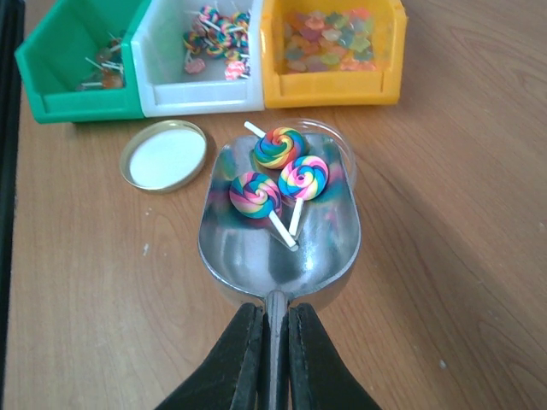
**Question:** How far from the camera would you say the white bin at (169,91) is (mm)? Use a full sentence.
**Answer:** Measured from the camera, the white bin at (169,91) is 320 millimeters away.

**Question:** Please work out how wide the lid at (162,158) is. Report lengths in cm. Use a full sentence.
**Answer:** The width across the lid at (162,158) works out to 8.6 centimeters.

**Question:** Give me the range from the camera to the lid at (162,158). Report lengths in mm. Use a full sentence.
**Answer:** In camera coordinates, the lid at (162,158) has a depth of 328 millimeters.

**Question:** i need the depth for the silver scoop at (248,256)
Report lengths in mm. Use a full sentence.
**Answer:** Relative to the camera, the silver scoop at (248,256) sits at a depth of 130 millimeters.

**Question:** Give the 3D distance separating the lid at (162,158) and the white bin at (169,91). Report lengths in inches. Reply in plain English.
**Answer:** Straight-line distance, the lid at (162,158) to the white bin at (169,91): 2.5 inches.

